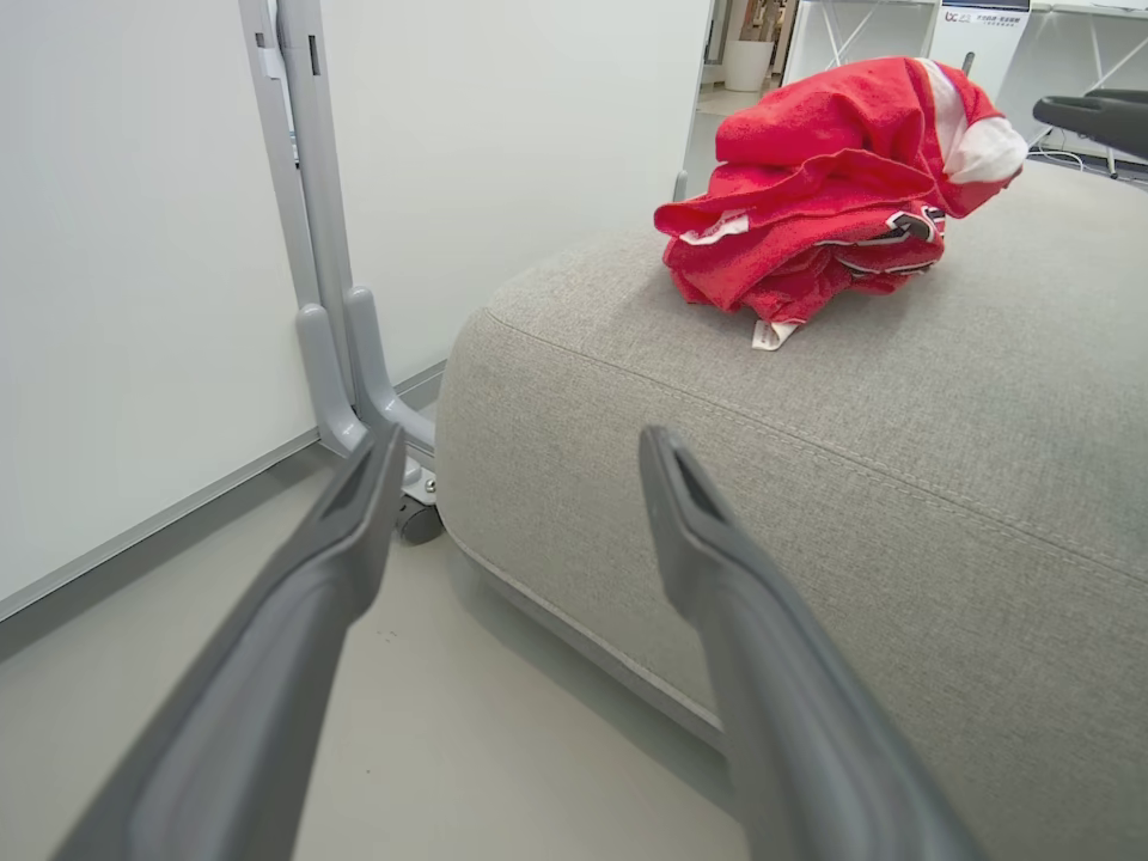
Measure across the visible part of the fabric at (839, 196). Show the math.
Physical size ~ 14.4 cm
Opposite edges: (775, 91), (895, 288)
Size in the image = sqrt((895 - 775)**2 + (288 - 91)**2) = 231 px
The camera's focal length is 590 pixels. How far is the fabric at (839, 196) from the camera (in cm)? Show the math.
Distance from the camera = focal length * physical size / size in the image = 590 * 14.4 / 231 = 36.8 cm
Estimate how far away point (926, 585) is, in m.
0.28
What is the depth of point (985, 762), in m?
0.28
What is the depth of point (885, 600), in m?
0.29
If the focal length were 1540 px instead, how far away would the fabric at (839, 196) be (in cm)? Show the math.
Distance from the camera = focal length * physical size / size in the image = 1540 * 14.4 / 231 = 96.0 cm
